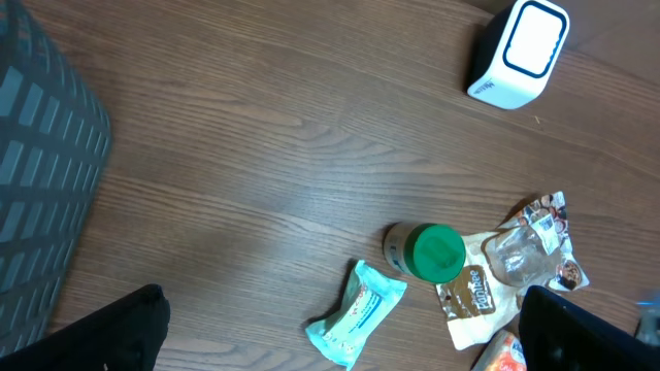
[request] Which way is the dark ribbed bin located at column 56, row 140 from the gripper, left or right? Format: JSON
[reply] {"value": "left"}
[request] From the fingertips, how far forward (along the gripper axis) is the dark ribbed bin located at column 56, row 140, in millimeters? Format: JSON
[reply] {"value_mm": 170}
